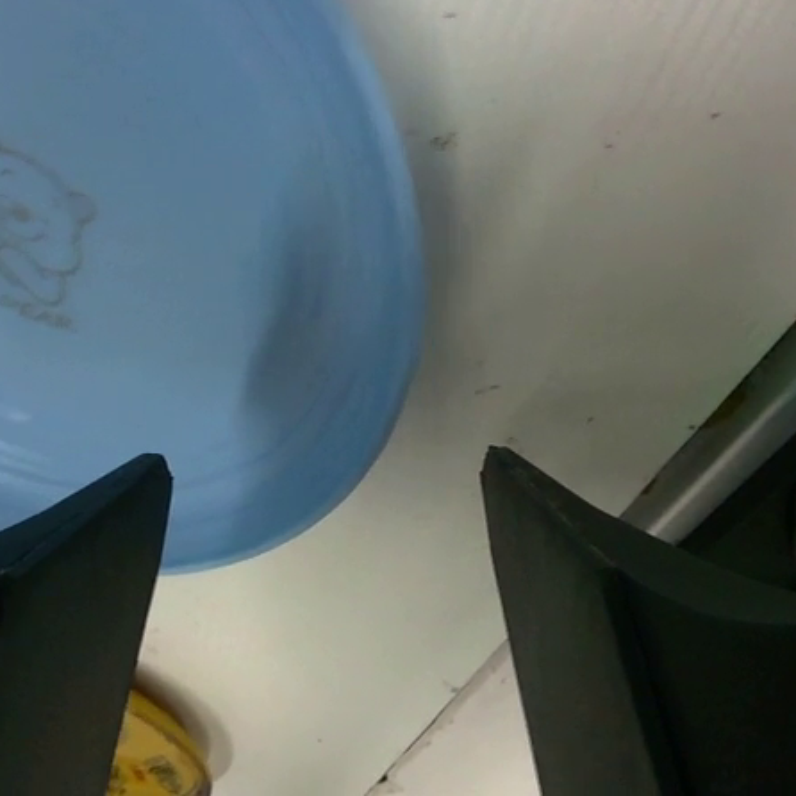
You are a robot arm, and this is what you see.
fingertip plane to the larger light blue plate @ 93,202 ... 5 centimeters
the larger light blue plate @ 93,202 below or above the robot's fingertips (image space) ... above
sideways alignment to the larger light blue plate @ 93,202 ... left by 5 centimeters
